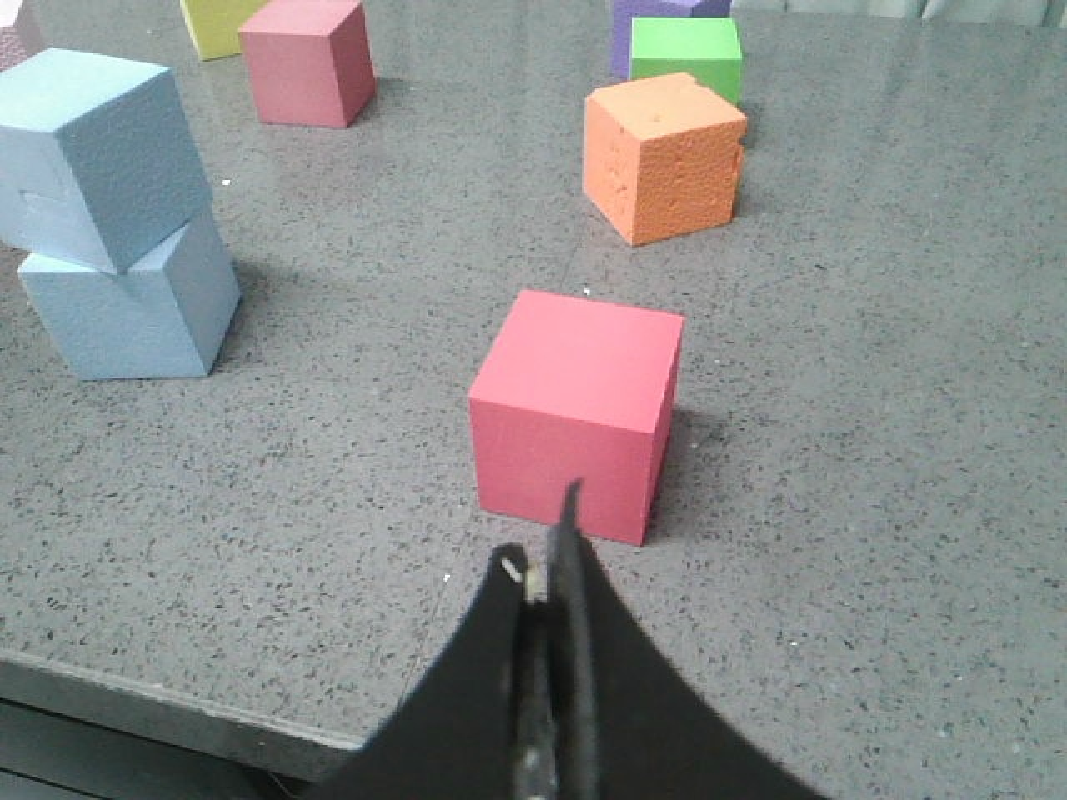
### If a lamp at the camera lit two equally pale objects, which would get less light, the red foam cube at (572, 392) or the orange foam cube at (664, 154)?
The orange foam cube

### If the wrist camera rolled 180 degrees about its lens axis, on which side of the red foam cube at (572, 392) would the top block at (102, 170) appear, right or left?
Right

### Is it true or false that the top block at (102, 170) lies on the side of the orange foam cube at (664, 154) opposite the left?
False

